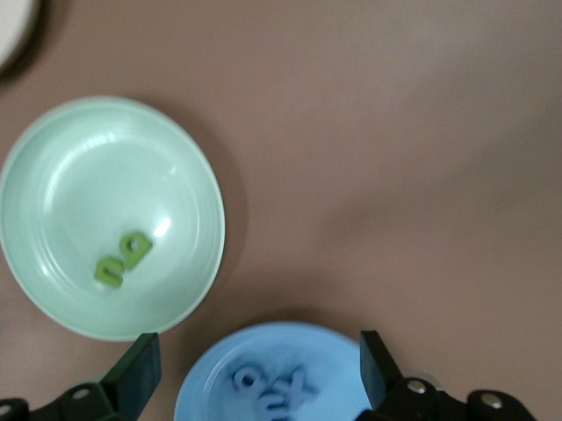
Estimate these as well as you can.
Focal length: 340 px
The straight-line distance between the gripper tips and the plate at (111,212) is 20.0 cm.
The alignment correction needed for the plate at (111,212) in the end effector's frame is 13.7 cm left and 4.4 cm up.
